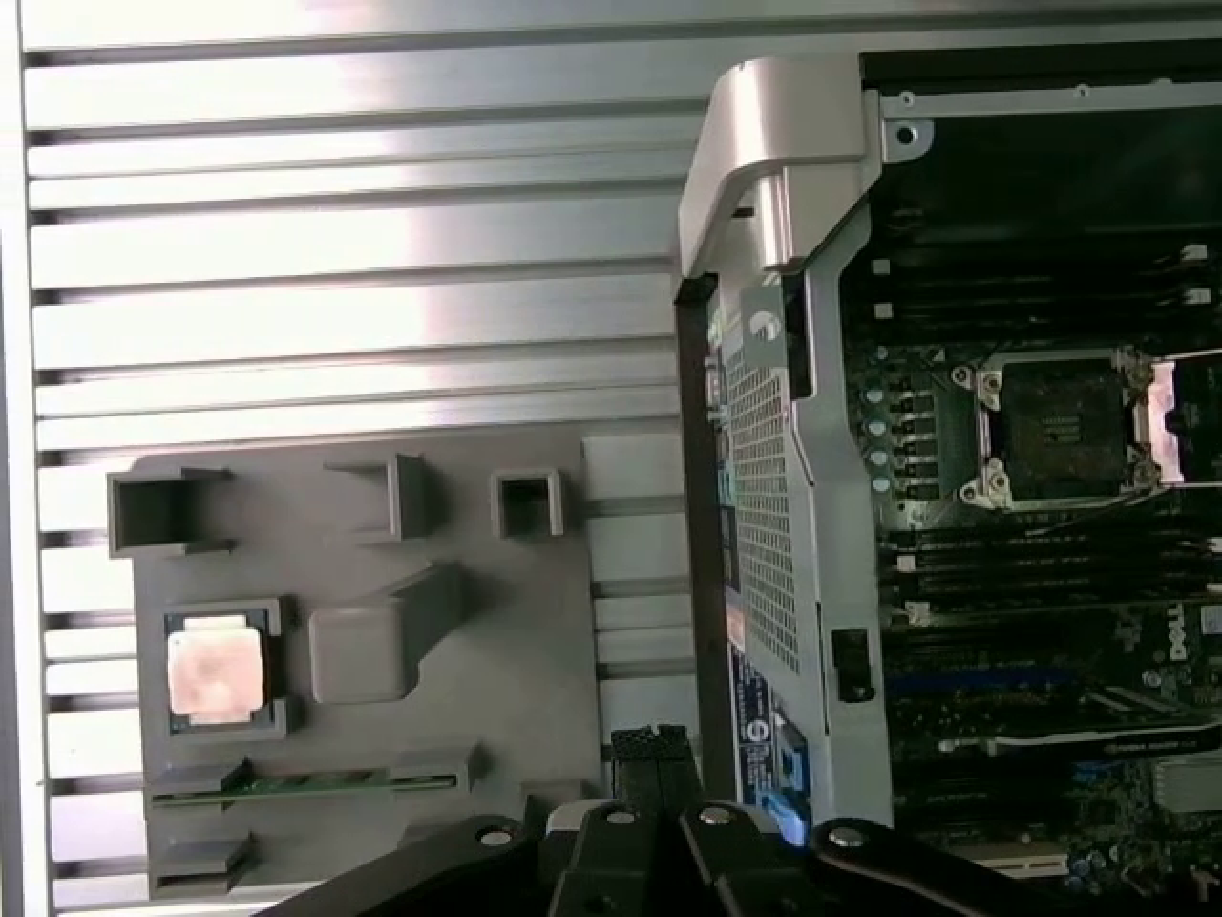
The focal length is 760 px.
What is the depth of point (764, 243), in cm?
21.7
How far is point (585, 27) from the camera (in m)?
0.380
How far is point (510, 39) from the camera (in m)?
0.379
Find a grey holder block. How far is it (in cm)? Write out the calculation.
Position in the image: (371, 640)
Opposite edges: (371, 595), (409, 693)
Size in pixels = √((409 - 371)² + (693 - 595)²) = 105 px
Physical size ≈ 3.2 cm
Distance from the camera = focal length × physical size / size in pixels = 760 × 3.2 / 105 = 23.2 cm
